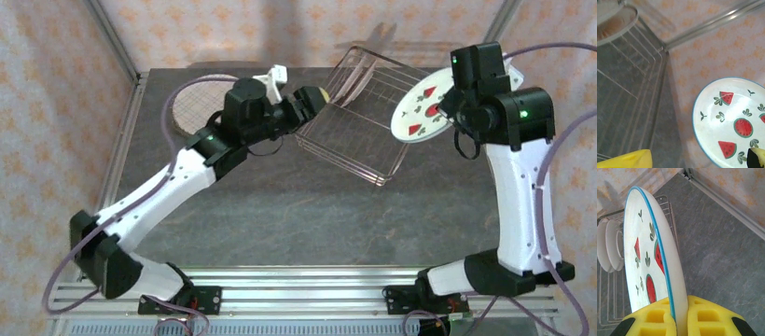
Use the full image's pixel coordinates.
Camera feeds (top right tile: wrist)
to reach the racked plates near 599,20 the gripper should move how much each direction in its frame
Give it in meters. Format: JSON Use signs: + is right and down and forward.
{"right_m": -0.195, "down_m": -0.074, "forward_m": 0.264}
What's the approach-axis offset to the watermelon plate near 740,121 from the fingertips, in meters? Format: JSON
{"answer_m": 0.201}
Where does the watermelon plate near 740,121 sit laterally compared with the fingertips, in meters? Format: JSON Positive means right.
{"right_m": 0.082}
